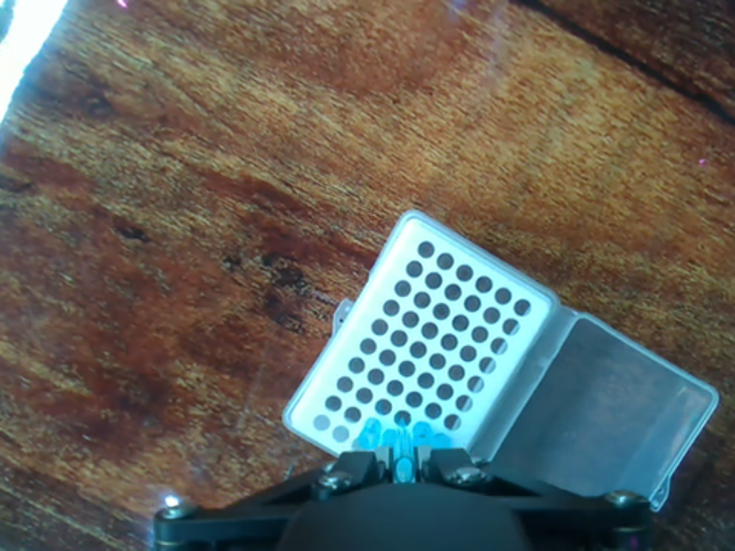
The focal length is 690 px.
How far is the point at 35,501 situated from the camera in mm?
397

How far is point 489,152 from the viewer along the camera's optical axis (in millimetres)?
368

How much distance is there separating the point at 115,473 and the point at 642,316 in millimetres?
301

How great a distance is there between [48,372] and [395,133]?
229mm

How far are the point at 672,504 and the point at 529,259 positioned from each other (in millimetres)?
158

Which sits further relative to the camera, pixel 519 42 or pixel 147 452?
pixel 147 452

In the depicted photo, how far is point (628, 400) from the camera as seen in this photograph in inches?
14.37

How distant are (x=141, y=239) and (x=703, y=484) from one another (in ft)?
1.099

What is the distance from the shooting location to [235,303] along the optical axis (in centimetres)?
38.3

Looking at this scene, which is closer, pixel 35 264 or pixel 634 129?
pixel 634 129

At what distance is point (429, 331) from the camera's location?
0.321m

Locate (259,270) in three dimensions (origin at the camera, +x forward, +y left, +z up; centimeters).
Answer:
(38.1, 5.8, 0.3)

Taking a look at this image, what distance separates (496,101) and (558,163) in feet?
0.153

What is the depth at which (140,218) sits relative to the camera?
15.08 inches

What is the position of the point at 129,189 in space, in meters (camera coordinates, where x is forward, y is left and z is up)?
(0.382, 0.127, 0.047)

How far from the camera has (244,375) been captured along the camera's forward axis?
385 mm

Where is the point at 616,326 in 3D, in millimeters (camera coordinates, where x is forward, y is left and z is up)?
(370, -136, -28)

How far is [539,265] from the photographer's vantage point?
370mm

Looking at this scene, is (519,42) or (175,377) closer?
(519,42)

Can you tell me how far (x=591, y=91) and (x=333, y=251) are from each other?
0.537 feet

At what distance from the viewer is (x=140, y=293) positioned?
38.6 centimetres
